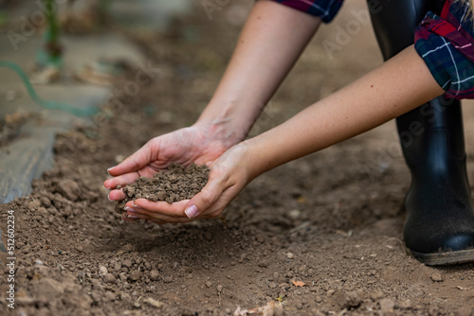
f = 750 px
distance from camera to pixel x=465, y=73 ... 78 centimetres
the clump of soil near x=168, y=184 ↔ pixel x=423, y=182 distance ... 30 centimetres
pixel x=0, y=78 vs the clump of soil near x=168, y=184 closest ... the clump of soil near x=168, y=184
